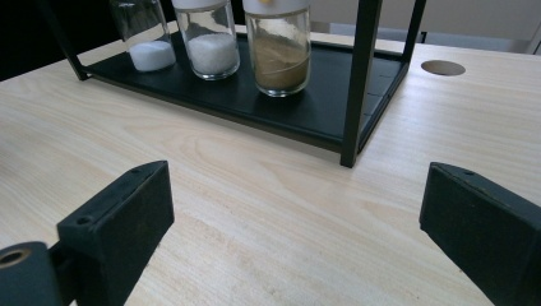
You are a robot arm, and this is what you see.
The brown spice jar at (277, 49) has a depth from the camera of 25 centimeters.
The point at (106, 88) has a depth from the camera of 36 centimeters.
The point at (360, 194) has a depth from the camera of 20 centimeters.
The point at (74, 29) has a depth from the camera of 63 centimeters.
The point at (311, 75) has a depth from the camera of 32 centimeters.
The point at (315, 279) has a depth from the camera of 15 centimeters.
